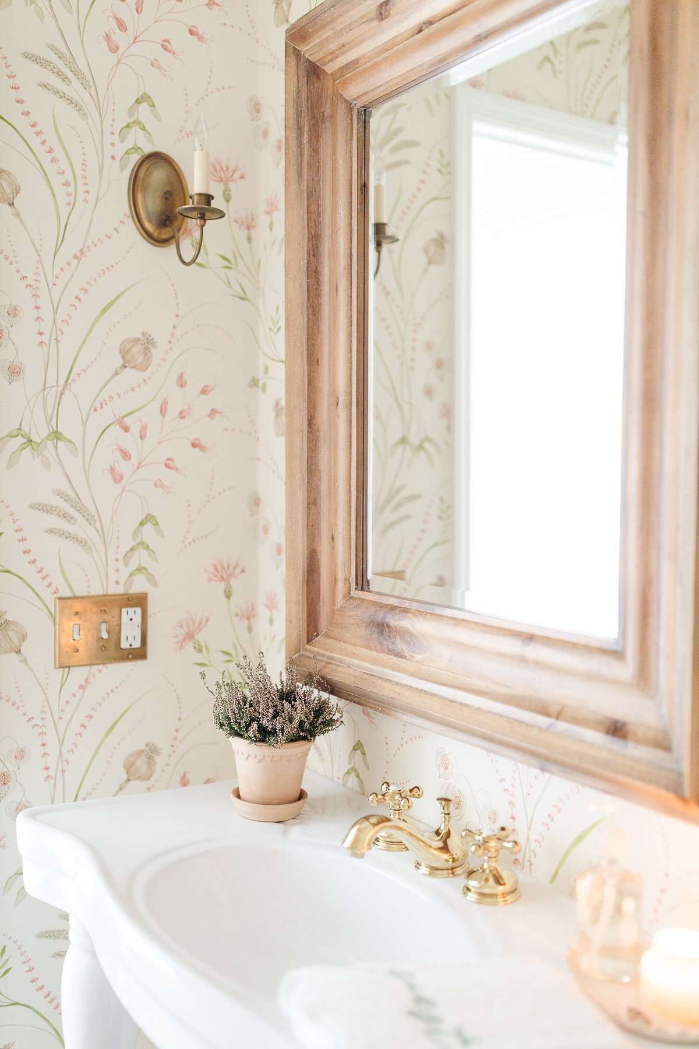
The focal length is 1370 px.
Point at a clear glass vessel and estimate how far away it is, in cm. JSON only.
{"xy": [610, 914], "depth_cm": 157.1}
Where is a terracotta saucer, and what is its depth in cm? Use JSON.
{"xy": [268, 809], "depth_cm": 206.2}
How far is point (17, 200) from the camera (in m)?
2.239
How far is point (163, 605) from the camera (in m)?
2.434
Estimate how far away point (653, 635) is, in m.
1.612
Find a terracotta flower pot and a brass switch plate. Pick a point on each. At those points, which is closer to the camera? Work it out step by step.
Terracotta flower pot: at (269, 770), depth ≈ 205.8 cm
Brass switch plate: at (94, 629), depth ≈ 235.3 cm
Compare the depths: 205.8 < 235.3
Closer: terracotta flower pot
